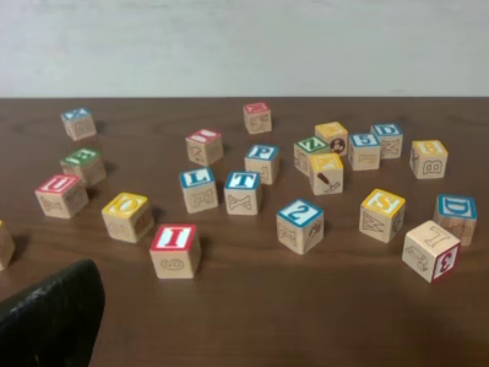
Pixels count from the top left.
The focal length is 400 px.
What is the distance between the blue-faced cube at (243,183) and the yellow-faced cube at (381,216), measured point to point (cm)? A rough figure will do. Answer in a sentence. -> The blue-faced cube at (243,183) and the yellow-faced cube at (381,216) are 13 centimetres apart.
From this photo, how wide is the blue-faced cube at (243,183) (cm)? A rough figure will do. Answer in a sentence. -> Width-wise, the blue-faced cube at (243,183) comes in at 3 centimetres.
